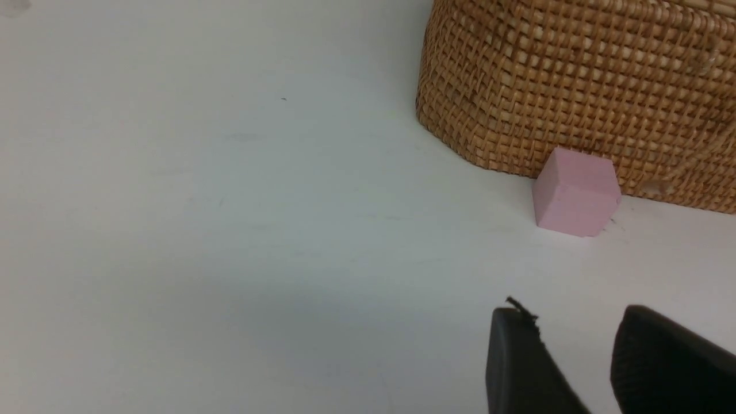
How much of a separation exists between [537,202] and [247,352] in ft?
0.63

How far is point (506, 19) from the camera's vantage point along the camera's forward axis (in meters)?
0.28

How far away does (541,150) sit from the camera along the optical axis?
0.32 metres

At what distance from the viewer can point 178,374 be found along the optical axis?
20.8cm

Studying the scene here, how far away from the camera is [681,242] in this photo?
0.32 m

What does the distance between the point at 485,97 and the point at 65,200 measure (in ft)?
0.77

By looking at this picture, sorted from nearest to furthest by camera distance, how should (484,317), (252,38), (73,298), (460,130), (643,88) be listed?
(73,298) → (484,317) → (643,88) → (460,130) → (252,38)

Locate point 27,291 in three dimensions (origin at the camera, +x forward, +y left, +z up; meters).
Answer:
(0.223, 0.146, -0.034)

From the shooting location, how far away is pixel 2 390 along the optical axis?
0.630 ft

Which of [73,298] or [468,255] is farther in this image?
[468,255]

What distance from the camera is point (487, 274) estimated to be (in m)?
0.27

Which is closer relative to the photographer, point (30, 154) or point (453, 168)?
point (30, 154)

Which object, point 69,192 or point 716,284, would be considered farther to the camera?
point 716,284

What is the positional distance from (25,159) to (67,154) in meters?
0.02

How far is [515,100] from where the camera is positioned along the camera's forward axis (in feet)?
0.99

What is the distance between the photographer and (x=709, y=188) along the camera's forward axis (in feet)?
1.10

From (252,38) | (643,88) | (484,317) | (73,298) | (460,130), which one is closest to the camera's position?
(73,298)

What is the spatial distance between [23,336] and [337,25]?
34.3 cm

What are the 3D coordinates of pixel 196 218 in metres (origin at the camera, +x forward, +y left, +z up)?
(0.268, 0.089, -0.003)

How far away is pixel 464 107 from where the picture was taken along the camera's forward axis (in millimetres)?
322

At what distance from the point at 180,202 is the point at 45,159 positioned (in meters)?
0.08

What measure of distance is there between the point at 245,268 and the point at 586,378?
0.17 m

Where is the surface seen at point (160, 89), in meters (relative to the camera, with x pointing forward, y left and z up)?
(0.342, 0.138, 0.081)
